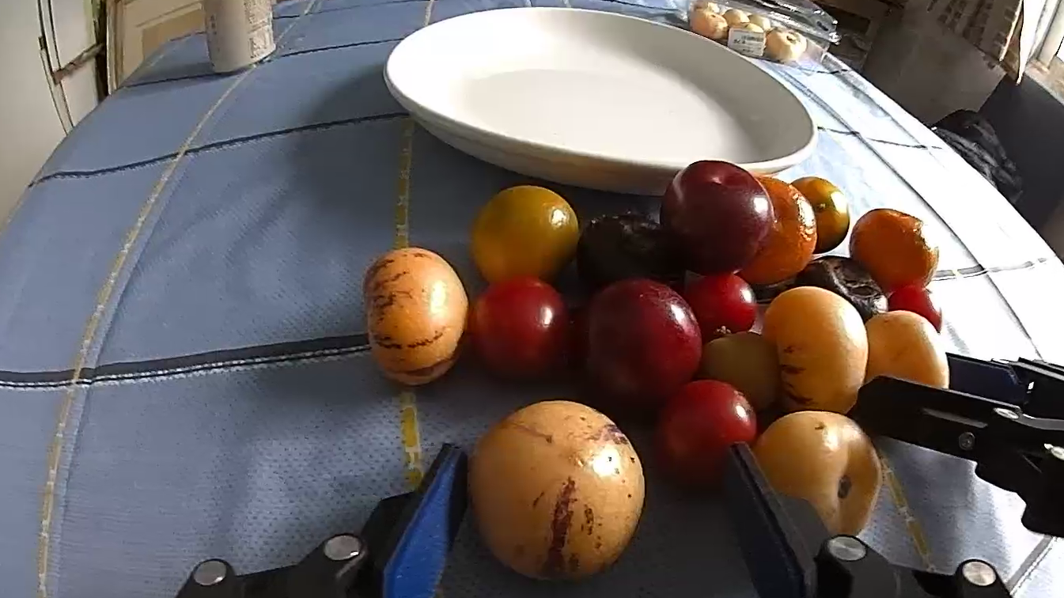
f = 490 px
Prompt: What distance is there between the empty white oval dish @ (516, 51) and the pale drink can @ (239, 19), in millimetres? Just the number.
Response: 245

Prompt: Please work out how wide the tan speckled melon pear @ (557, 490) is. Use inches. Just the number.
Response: 1.6

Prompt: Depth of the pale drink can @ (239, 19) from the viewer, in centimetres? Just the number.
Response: 25.4

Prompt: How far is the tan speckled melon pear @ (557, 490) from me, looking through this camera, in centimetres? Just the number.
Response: 9.9

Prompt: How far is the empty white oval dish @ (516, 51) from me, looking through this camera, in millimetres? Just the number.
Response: 309

